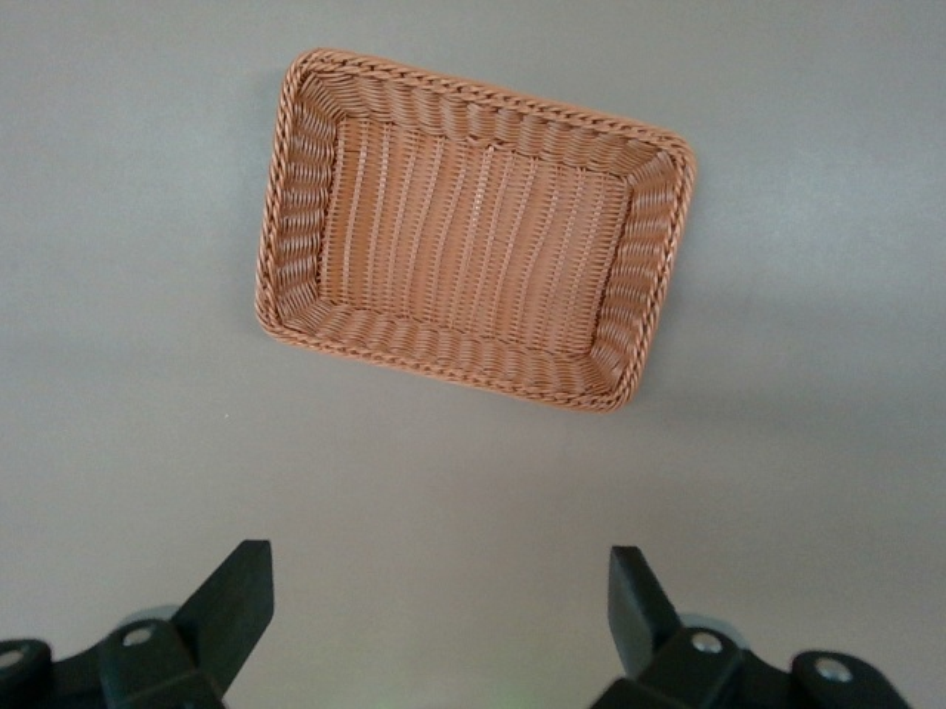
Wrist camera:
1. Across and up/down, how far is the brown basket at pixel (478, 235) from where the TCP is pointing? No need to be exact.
right: 10 millimetres, then up: 146 millimetres
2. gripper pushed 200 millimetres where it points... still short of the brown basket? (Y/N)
Y
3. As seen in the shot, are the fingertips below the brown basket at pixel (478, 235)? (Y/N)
Y
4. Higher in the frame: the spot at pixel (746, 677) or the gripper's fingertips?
the gripper's fingertips
